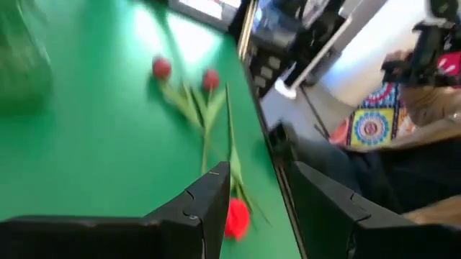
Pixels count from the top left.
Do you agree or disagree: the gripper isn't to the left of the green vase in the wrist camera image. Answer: agree
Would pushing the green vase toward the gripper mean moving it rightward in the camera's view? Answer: yes
